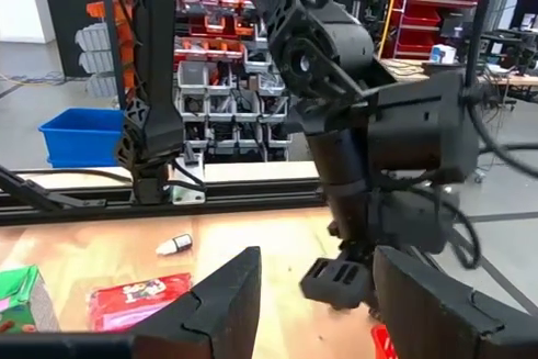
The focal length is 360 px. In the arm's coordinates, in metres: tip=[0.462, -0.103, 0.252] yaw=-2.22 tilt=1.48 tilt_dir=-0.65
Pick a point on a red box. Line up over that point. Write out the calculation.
Red box: at (123, 303)
Spot straight below the gripper: below the image
Error right in the image ≈ -0.116 m
Error up in the image ≈ 0.099 m
Image right, in the arm's axes = (cos(yaw), sin(yaw)) = (cos(-2.22), sin(-2.22)) = (-0.605, -0.797)
Image up, in the arm's axes = (-sin(yaw), cos(yaw)) = (0.797, -0.605)
Move = error right × image right + error up × image up = -0.116 × (-0.605, -0.797) + 0.099 × (0.797, -0.605) = (0.149, 0.033) m
Goal = tip + move = (0.462, -0.103) + (0.149, 0.033) = (0.611, -0.070) m
Length of the move = √(0.149² + 0.033²) = 0.153 m
Lined up before the move (within 0.02 m)? 0.153 ≥ 0.02, so no
